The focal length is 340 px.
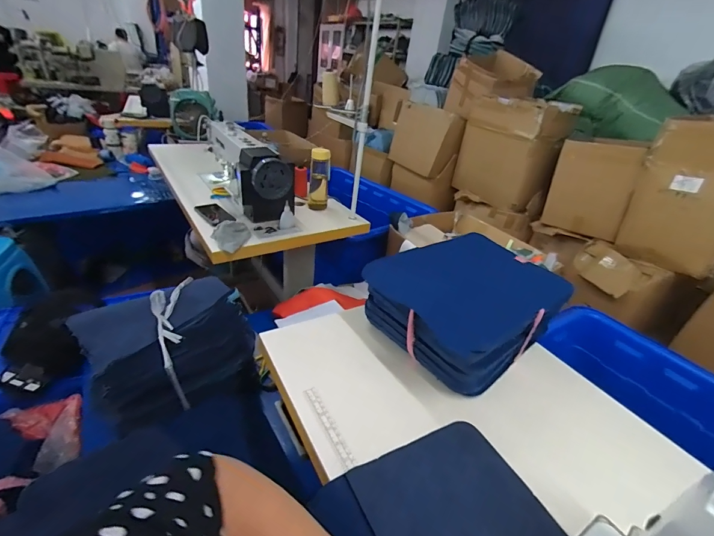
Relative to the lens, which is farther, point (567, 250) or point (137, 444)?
point (567, 250)

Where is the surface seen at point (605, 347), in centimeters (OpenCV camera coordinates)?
(79.3, 25.4, 107.4)

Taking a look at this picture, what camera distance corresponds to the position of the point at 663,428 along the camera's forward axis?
986 mm

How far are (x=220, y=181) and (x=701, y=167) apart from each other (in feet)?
7.052

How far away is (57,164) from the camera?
1878 millimetres

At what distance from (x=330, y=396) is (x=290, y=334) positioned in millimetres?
148

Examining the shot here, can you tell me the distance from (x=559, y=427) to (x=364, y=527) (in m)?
0.358

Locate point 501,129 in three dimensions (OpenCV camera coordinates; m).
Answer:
(0.980, -0.940, 2.273)

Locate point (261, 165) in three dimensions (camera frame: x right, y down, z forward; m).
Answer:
(-0.269, -0.289, 0.949)

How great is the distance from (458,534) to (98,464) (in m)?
0.592

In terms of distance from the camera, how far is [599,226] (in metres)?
1.987

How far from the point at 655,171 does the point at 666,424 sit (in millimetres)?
1323

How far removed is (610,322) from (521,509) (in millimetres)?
882

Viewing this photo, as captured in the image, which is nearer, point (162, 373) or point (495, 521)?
point (495, 521)

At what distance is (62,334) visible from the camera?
2.750ft

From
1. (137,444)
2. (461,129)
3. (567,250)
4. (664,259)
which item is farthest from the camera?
(461,129)

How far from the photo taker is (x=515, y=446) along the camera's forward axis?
0.527 m

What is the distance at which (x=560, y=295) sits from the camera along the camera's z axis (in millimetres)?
668

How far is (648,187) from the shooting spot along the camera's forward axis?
1.732 m

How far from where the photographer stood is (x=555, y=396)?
592mm

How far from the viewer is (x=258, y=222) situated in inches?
41.91

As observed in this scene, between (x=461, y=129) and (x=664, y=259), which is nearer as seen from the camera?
(x=664, y=259)

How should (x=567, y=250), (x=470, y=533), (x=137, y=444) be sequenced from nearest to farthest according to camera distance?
(x=470, y=533), (x=137, y=444), (x=567, y=250)
